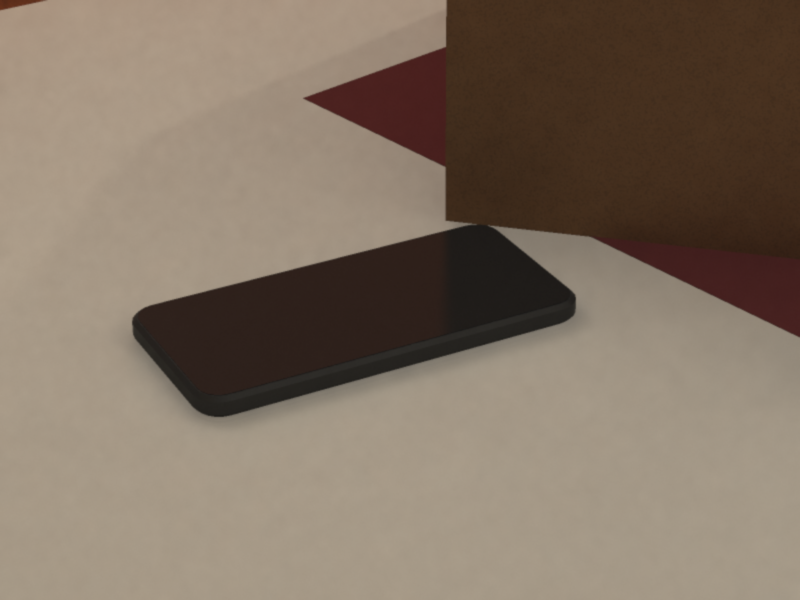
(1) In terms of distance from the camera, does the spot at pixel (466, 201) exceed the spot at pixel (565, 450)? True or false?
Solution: True.
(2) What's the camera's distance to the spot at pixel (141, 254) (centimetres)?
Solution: Roughly 83.2 cm.
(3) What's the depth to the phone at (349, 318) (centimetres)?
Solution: Roughly 77.3 cm.
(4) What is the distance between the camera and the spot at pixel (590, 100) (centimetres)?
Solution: Roughly 81.5 cm.
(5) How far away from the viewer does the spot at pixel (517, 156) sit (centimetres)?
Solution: Roughly 83.3 cm.
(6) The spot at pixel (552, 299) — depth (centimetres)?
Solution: Roughly 78.4 cm.
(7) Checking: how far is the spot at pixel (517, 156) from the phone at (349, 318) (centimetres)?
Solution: Roughly 10.5 cm.
